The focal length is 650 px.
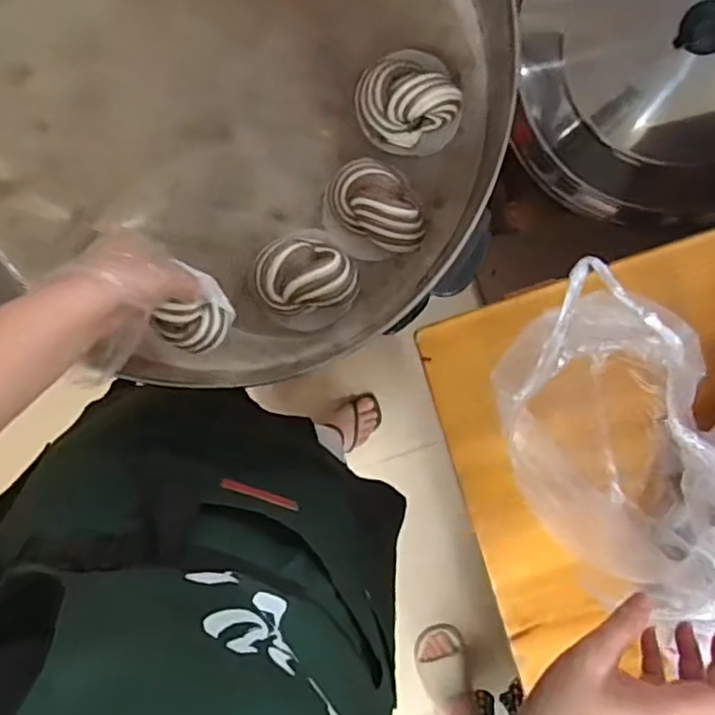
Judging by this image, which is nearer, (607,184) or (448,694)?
(607,184)

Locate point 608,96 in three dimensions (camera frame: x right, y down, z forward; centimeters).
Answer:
(38.2, -39.7, 98.9)

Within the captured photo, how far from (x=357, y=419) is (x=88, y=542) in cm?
95.1

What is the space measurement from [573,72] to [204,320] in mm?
700

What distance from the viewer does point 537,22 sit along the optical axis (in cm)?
88.7

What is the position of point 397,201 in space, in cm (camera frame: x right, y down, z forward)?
(3.7, -14.3, 59.9)

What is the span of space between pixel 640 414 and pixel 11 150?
646mm

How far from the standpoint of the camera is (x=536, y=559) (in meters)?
0.648

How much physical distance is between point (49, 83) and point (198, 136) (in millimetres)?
147

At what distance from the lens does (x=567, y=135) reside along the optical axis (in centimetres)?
101.3

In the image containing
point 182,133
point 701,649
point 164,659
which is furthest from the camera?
point 182,133

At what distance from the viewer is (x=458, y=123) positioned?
0.605 metres

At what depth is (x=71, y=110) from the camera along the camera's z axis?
1.959 feet

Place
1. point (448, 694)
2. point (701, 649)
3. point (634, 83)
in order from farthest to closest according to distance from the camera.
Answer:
point (448, 694) > point (634, 83) > point (701, 649)

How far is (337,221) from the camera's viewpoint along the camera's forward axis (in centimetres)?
61.4

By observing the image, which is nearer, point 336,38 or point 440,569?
point 336,38

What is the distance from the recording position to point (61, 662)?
216 millimetres

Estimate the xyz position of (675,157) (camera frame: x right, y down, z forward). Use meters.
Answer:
(0.470, -0.296, 0.961)

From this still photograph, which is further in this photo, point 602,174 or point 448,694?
point 448,694

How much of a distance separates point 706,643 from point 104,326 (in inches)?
18.25

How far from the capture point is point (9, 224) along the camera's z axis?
61.4 centimetres

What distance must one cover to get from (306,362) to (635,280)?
1.074ft

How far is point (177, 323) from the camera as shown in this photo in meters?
0.562
